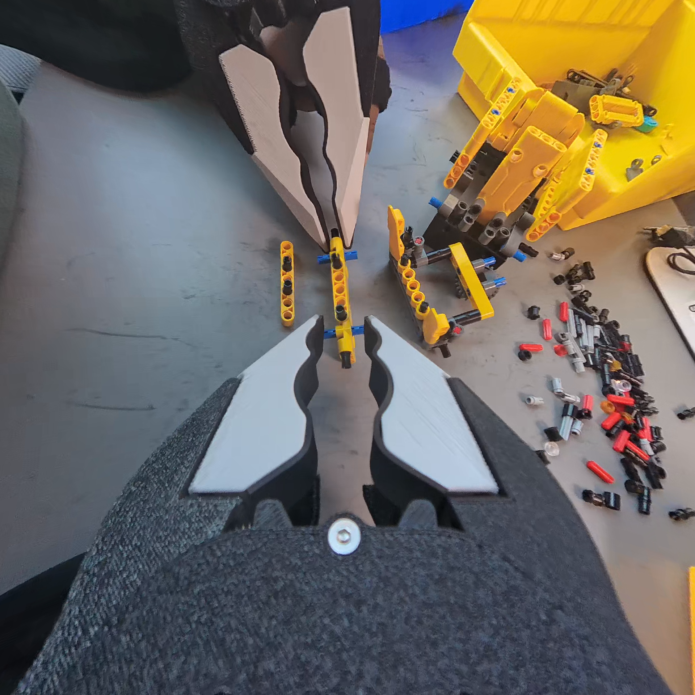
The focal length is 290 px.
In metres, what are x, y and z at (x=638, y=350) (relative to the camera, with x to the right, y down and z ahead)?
(0.226, 0.003, 0.227)

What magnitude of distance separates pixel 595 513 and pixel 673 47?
51.8cm

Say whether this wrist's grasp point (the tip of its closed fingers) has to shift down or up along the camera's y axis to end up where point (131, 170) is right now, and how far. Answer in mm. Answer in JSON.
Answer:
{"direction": "up", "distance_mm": 99}

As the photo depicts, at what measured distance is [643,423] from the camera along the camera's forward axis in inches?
7.69

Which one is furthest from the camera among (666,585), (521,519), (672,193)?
(672,193)

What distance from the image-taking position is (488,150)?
0.761 ft

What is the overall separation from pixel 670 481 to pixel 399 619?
25.5 centimetres

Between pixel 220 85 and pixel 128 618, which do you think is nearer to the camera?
pixel 128 618

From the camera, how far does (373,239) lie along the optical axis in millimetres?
210

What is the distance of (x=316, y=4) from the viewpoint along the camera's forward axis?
131 mm

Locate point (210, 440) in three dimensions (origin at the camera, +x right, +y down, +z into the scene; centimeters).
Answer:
(-3.4, 2.3, 7.3)

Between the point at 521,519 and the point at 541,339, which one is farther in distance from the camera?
the point at 541,339

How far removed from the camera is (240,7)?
129 millimetres

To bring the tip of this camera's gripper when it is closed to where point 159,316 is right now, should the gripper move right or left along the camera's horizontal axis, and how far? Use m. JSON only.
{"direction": "left", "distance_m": 0.102}

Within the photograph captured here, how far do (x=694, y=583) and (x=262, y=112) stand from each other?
0.346m

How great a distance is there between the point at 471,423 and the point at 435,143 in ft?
0.922

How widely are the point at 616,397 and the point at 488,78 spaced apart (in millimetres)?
278

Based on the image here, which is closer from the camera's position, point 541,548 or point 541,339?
point 541,548

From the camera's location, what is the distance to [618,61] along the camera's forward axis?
0.362 meters

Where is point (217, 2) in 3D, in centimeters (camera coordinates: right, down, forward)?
(-5.7, -15.0, 12.7)

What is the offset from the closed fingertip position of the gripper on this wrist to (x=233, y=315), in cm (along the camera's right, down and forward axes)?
(-6.6, -0.4, 1.5)

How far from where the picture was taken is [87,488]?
0.415 feet

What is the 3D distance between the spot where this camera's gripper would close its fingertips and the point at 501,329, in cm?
12.1

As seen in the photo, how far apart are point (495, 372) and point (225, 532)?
0.184 m

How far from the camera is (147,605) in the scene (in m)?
0.043

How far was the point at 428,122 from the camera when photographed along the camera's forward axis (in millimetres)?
274

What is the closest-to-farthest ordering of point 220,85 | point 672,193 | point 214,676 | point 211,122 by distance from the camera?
point 214,676
point 220,85
point 211,122
point 672,193
